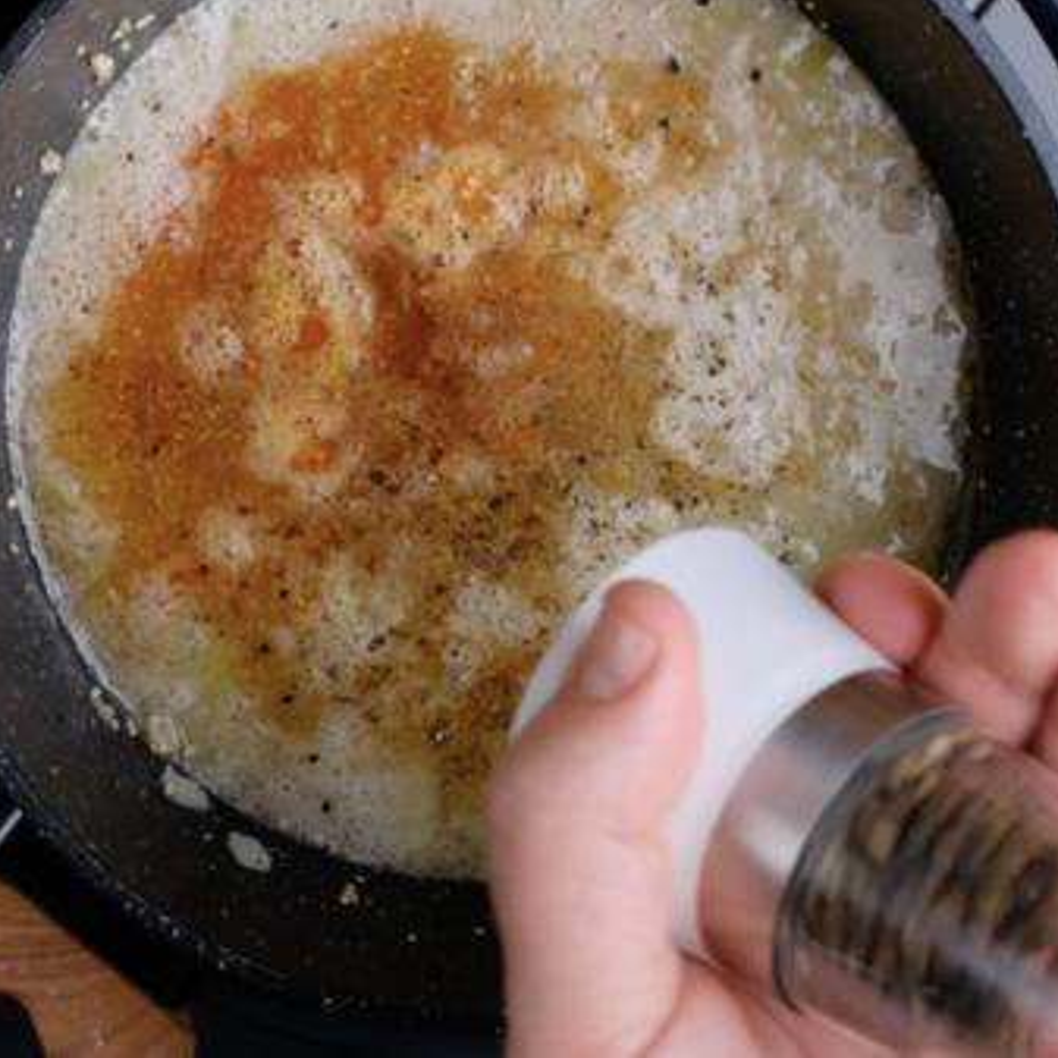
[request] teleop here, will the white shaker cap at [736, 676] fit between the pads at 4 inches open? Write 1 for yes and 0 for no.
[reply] 1
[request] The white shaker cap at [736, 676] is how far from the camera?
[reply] 316 millimeters
